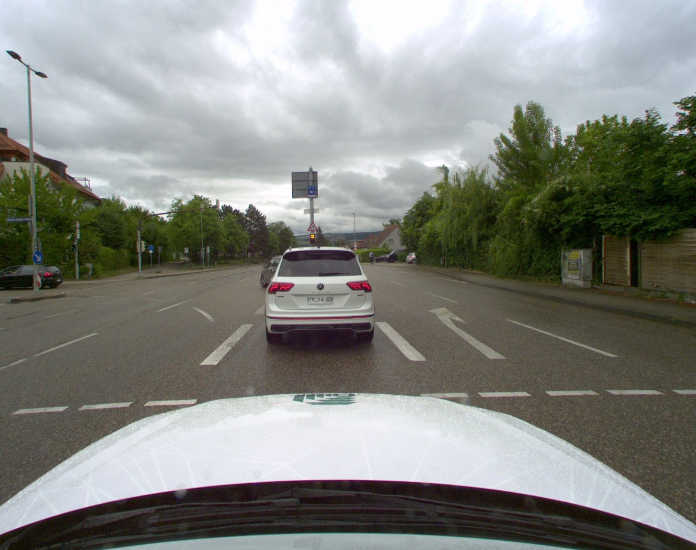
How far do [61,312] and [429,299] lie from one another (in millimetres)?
11725

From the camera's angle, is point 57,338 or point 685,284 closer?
point 57,338

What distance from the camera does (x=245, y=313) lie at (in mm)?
9634

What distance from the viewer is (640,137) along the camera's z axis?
11547 mm

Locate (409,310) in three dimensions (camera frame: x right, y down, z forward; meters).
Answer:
(1.53, 0.88, 10.02)

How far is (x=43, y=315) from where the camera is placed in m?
11.0

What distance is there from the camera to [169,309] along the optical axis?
36.3ft

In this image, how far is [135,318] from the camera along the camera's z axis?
960 cm

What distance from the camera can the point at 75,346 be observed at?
656 cm

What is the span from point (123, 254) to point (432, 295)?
133 feet

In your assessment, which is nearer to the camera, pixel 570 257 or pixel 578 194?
pixel 578 194

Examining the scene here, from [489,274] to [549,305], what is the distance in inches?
506

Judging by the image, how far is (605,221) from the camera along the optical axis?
12.6m

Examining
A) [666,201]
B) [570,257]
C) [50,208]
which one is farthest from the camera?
[50,208]

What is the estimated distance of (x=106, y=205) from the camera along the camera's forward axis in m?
45.4

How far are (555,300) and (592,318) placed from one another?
11.8 feet

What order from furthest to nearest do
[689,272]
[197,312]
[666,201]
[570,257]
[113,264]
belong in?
[113,264] > [570,257] > [666,201] > [689,272] > [197,312]

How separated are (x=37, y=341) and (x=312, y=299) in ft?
19.4

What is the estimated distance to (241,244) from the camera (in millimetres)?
74305

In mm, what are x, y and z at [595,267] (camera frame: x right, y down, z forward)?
(8750, -303, 14259)

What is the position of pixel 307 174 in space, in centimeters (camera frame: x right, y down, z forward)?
(-321, -766, 2849)

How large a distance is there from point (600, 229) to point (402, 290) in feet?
22.7

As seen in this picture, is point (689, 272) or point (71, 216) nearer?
point (689, 272)
